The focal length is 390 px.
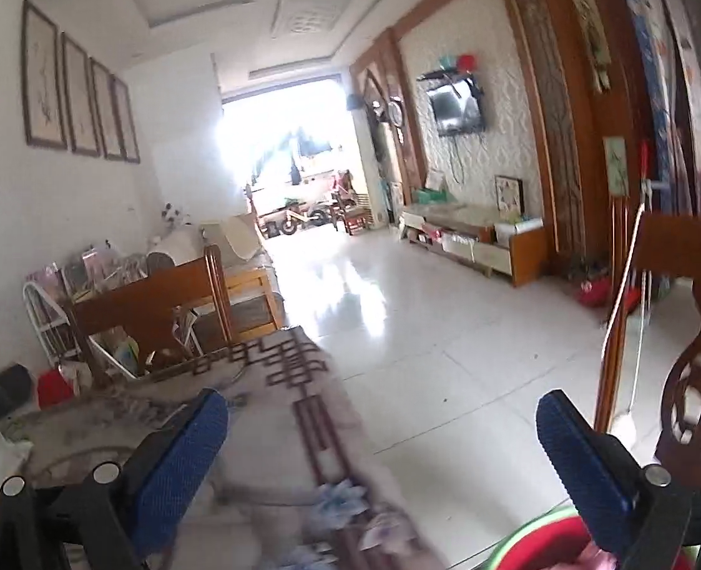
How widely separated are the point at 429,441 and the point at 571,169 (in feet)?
5.864

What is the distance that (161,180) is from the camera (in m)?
3.302

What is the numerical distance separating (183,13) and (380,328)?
107.63 inches

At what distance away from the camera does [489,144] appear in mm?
2808

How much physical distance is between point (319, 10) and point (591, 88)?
8.138 ft

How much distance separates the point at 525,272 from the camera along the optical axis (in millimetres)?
2418

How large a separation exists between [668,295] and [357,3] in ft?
11.278

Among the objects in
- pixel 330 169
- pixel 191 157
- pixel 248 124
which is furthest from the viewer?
pixel 330 169

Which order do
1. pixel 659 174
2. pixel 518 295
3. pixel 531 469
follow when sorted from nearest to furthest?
1. pixel 531 469
2. pixel 659 174
3. pixel 518 295

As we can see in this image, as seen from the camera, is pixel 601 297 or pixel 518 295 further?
pixel 518 295

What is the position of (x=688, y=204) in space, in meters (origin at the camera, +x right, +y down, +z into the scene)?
(1.994, -0.494, 1.588)

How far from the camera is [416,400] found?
5.344 feet

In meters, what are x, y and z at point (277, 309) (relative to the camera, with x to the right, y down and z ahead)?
(-0.429, 0.144, 2.228)

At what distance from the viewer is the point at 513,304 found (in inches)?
87.19

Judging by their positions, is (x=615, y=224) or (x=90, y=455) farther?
(x=90, y=455)

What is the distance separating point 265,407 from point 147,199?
304.5 centimetres

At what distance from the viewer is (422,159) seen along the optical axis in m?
3.959

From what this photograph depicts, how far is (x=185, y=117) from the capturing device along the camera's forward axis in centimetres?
316.8

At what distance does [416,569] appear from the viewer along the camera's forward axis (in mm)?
255

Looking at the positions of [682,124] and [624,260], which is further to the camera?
[682,124]

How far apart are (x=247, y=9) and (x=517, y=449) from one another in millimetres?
3431

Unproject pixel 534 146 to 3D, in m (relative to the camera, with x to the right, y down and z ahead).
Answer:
(1.246, -0.957, 2.297)

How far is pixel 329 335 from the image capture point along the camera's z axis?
8.049 ft
